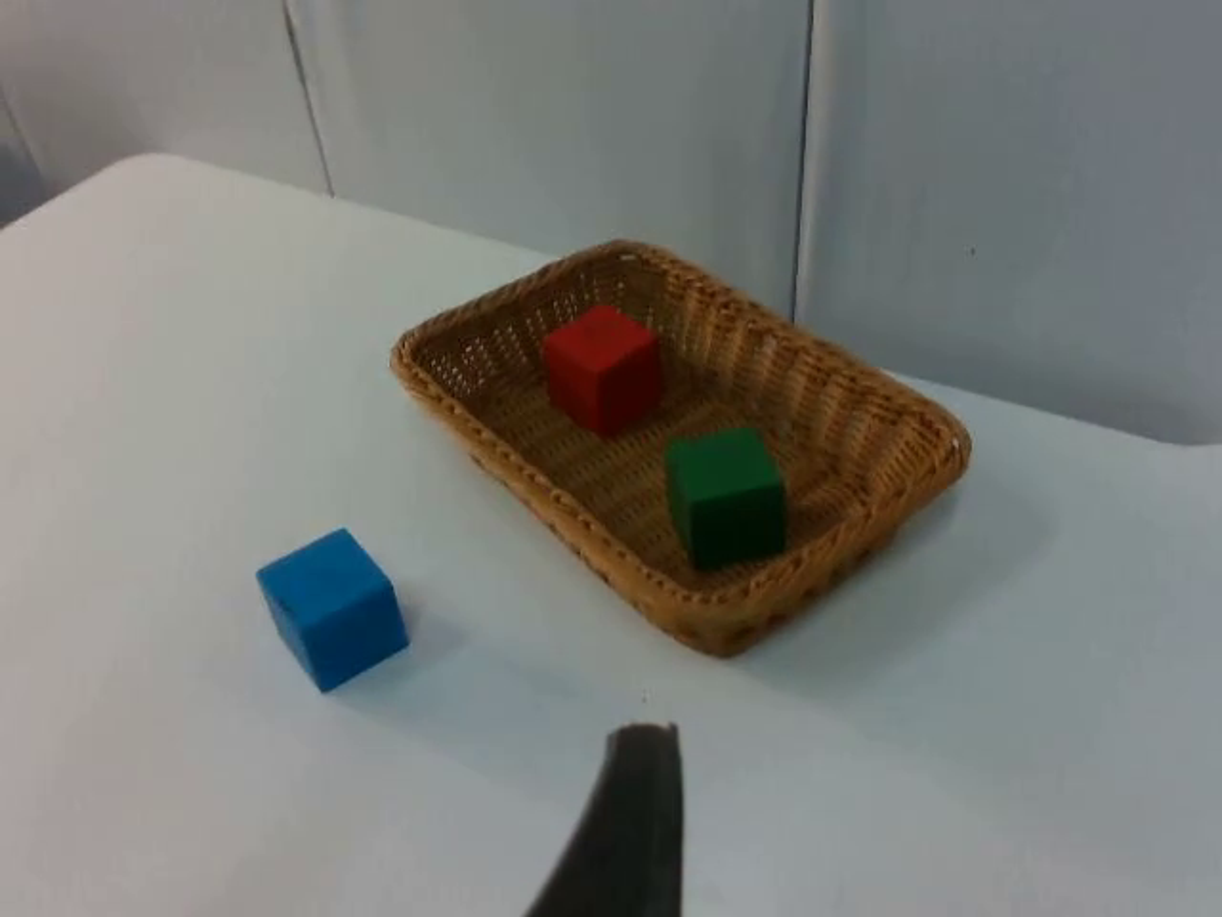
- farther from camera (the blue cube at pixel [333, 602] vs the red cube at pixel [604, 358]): The red cube.
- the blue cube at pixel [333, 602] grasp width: 5.7 centimeters.
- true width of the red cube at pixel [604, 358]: 7.6 centimeters.
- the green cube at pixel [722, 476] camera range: 57.6 centimeters.
